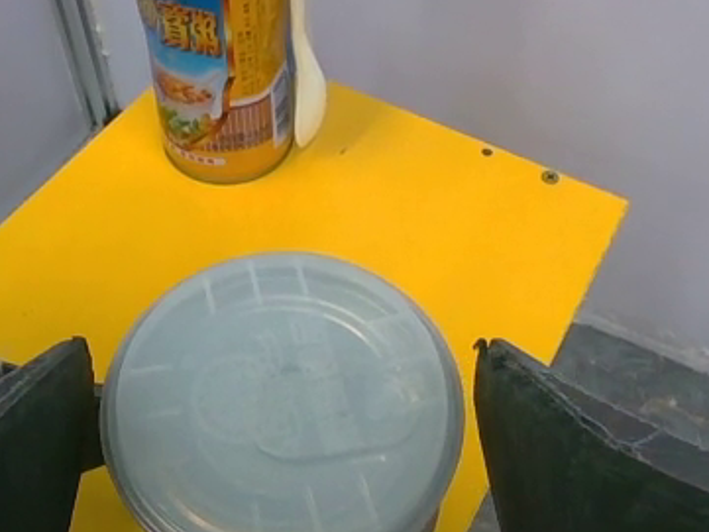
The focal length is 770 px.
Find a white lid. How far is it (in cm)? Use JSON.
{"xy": [283, 407], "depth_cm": 12.7}
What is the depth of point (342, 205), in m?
0.35
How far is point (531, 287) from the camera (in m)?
0.32
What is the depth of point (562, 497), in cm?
10.3
